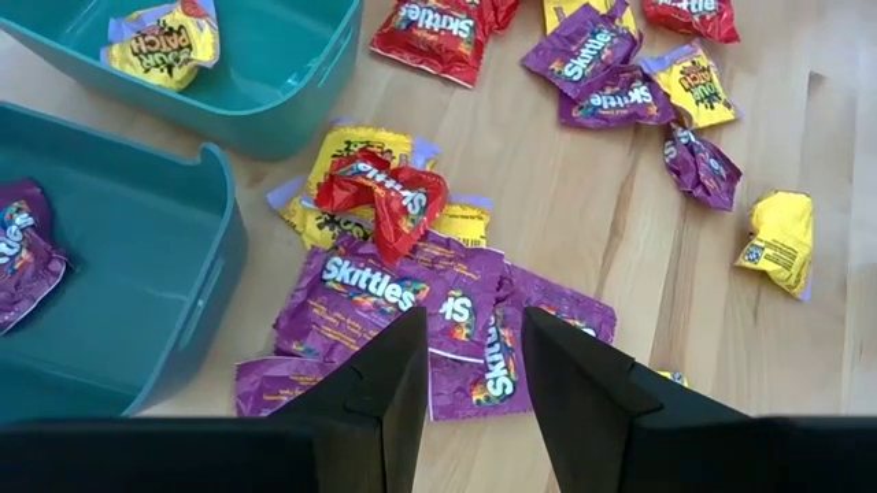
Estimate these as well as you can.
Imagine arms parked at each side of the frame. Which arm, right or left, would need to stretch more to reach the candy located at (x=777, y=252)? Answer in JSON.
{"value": "left"}

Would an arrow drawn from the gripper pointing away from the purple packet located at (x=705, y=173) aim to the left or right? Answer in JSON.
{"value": "left"}

